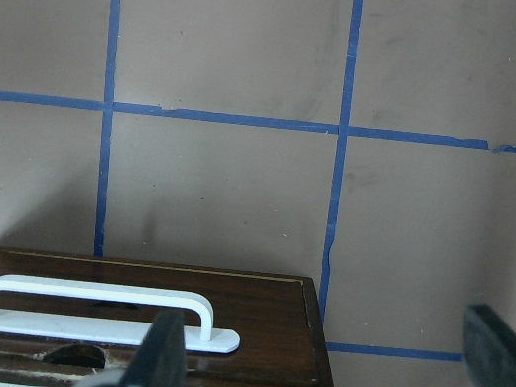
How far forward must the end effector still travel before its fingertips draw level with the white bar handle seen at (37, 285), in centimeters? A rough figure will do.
16 cm
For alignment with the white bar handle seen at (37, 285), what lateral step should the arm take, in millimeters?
189 mm to the left
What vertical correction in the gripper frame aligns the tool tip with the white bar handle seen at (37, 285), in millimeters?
54 mm down
